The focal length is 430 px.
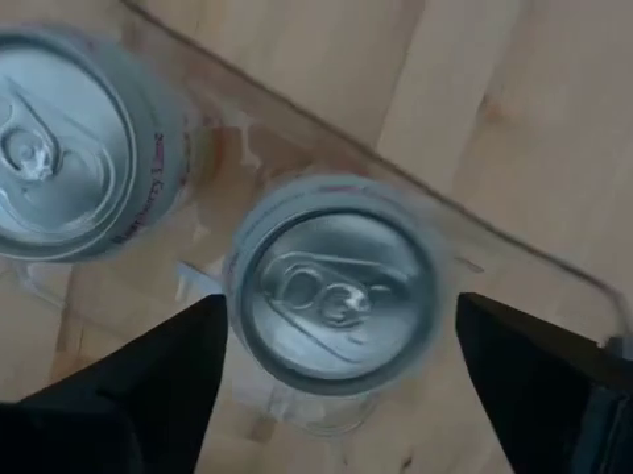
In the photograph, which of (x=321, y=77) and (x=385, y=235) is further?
(x=321, y=77)

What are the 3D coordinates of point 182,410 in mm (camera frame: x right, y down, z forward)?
(-25, 32, 77)

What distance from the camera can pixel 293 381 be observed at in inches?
4.68

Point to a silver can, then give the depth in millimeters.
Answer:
(334, 286), 116 millimeters

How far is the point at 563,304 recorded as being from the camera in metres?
0.27

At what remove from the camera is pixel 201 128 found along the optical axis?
223 millimetres

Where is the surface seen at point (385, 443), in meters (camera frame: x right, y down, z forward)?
(0.044, 0.133, 0.275)

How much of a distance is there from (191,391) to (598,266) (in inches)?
10.61

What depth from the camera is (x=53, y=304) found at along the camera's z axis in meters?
0.23

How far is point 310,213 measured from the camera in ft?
0.37

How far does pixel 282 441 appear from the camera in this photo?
0.27 m

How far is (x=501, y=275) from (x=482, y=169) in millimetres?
66

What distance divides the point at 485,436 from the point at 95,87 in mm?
297

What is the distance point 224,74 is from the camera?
0.721 ft

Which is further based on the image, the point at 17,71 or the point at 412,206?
the point at 412,206

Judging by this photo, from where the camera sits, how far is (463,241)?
253 mm

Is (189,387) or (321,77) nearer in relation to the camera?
(189,387)
